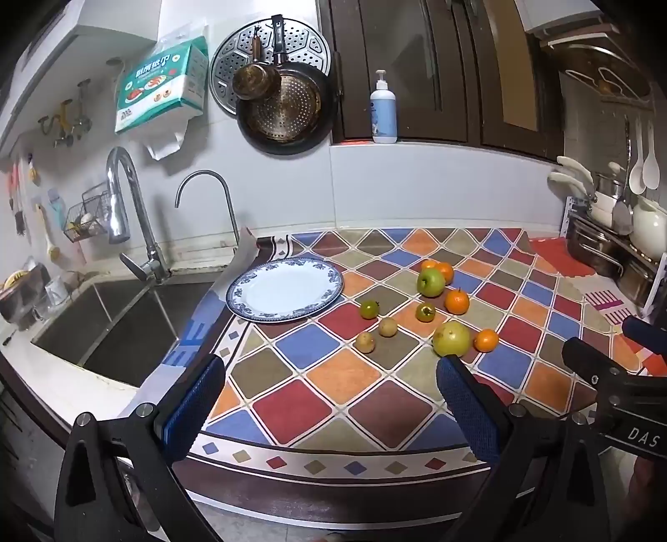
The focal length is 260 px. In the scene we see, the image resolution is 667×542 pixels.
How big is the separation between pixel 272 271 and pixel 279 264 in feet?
0.089

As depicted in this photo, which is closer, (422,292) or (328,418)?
(328,418)

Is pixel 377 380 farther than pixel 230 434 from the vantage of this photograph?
Yes

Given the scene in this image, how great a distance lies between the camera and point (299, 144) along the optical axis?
0.501m

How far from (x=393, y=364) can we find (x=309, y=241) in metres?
0.393

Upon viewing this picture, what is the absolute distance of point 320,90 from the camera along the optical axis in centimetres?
42.0

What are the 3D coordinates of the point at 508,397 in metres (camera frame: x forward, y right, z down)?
(0.228, 0.212, 0.135)

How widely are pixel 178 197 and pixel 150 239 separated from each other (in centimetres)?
23.5

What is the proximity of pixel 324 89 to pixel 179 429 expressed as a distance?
583 millimetres

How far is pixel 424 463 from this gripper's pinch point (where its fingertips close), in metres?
0.170

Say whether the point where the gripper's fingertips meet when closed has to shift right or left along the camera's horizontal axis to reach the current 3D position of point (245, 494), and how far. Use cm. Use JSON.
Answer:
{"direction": "left", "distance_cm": 7.7}

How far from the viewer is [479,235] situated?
567 mm

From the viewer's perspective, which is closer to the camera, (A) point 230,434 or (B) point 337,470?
(B) point 337,470

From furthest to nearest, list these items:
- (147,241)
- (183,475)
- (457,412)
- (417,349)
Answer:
(147,241), (417,349), (183,475), (457,412)

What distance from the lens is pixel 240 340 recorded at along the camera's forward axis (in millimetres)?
365

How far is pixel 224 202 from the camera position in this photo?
60.1cm

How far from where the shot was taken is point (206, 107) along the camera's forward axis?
466 mm

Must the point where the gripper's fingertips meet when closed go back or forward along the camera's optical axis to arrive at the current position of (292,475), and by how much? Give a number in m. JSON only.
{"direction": "forward", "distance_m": 0.057}

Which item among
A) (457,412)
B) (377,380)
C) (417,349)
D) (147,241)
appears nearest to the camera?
(457,412)

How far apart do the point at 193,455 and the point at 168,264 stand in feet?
2.073

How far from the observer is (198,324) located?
0.427 m

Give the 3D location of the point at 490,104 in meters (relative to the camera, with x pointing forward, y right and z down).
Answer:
(0.469, 0.441, -0.489)

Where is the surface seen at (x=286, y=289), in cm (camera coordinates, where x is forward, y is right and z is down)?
(47.3, -8.1, 1.2)

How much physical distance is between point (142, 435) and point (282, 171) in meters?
0.599

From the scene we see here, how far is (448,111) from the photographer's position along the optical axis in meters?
0.506

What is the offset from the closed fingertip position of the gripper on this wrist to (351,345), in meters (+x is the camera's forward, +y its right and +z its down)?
(0.210, 0.029, 0.050)

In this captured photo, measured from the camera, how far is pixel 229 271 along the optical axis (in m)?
0.500
